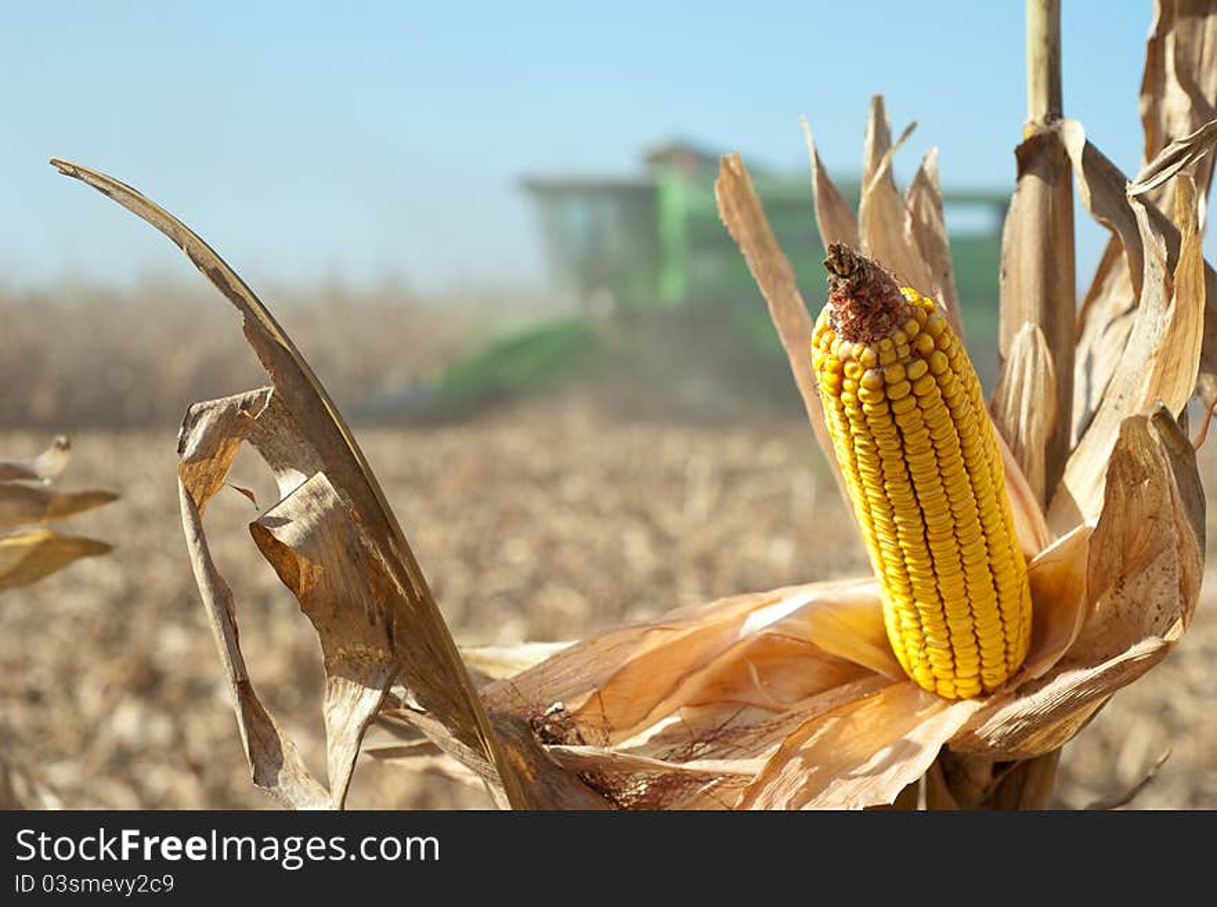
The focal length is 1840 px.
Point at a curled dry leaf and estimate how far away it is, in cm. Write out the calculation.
Pixel: (313, 553)
Edge pixels: (108, 177), (512, 802)
Span in pixels = √((512 − 108)² + (802 − 177)²) = 744 px
Physical span ≈ 28.5 cm
Depth = focal length × physical span / span in pixels = 1840 × 28.5 / 744 = 70.5 cm
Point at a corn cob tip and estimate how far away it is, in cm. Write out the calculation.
Pixel: (862, 296)
Edge pixels: (833, 244), (884, 336)
Span in pixels = √((884 − 833)² + (336 − 244)²) = 105 px
Physical span ≈ 4.0 cm
Depth = focal length × physical span / span in pixels = 1840 × 4.0 / 105 = 70.1 cm
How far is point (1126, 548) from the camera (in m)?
0.753
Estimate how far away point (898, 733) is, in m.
0.785
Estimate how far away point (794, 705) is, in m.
0.816
